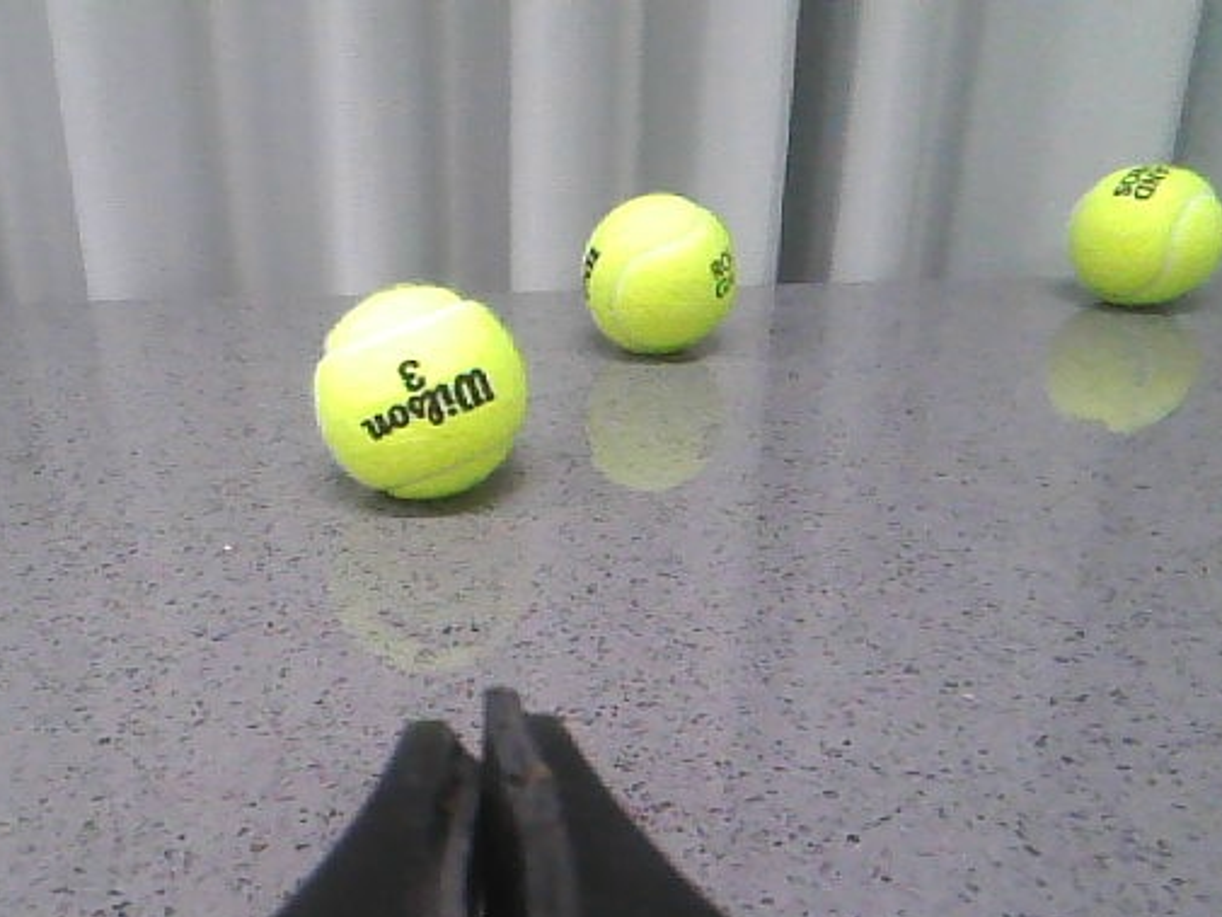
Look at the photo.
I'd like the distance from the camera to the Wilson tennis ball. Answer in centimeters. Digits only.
36
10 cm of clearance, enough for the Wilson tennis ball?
yes
